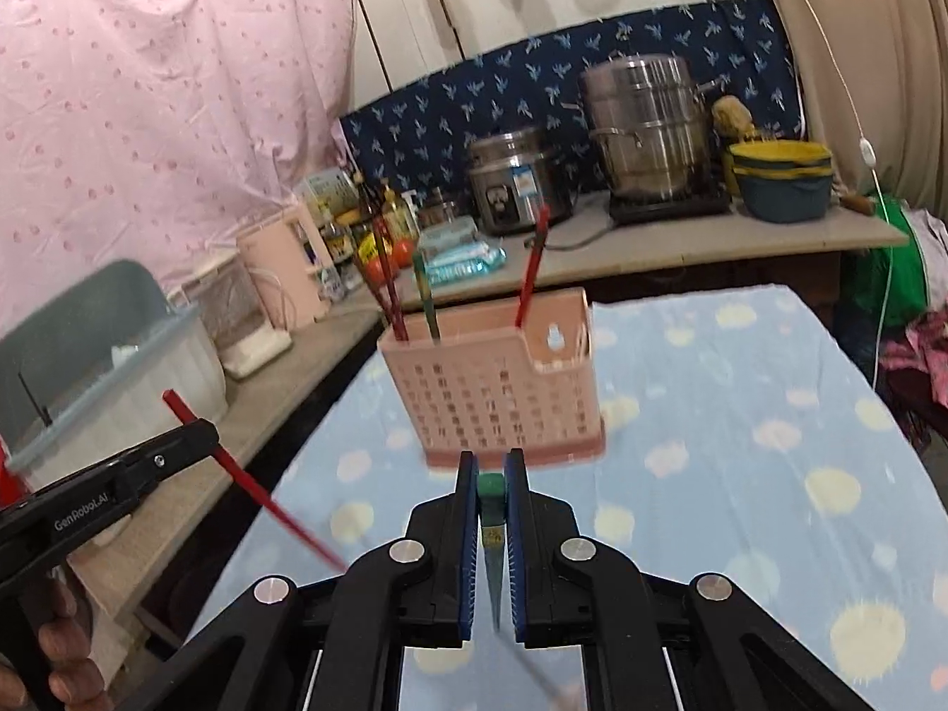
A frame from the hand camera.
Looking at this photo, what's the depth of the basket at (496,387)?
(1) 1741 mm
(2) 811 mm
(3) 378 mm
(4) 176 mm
(3)
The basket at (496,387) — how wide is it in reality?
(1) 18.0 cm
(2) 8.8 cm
(1)
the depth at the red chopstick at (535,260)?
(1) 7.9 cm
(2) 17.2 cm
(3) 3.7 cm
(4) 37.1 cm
(4)
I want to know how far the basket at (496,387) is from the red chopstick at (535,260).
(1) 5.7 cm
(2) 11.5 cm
(2)
